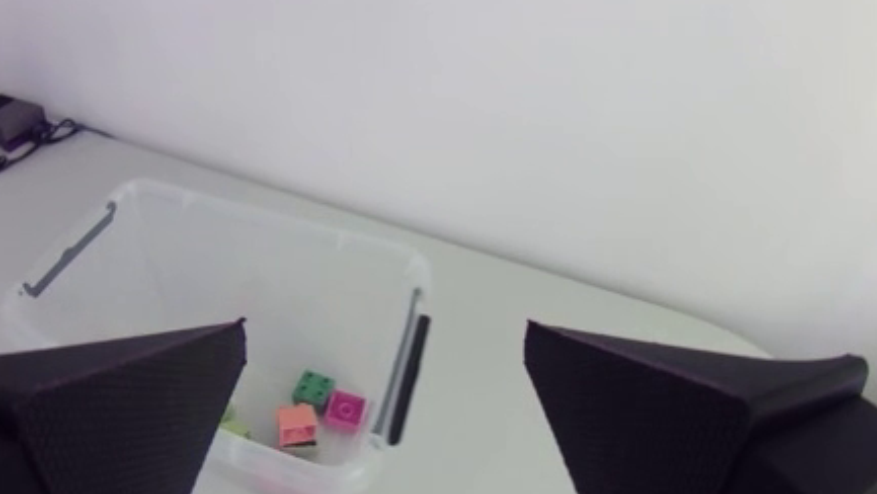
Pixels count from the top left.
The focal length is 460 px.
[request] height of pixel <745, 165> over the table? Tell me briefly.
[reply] It's 23.6 centimeters up.
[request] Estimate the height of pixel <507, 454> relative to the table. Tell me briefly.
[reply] It's 0.0 centimeters up.
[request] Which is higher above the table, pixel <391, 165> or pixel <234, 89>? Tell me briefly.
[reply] It's pixel <234, 89>.
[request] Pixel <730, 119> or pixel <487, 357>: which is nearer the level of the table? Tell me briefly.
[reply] It's pixel <487, 357>.
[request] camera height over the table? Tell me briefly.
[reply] The camera is at 39.8 centimeters.
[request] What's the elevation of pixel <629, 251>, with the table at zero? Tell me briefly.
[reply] Its height is 6.2 centimeters.
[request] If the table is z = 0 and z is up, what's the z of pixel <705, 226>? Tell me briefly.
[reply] It's 13.6 centimeters up.
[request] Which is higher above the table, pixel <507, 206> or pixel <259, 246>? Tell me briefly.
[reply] Pixel <259, 246> is higher.
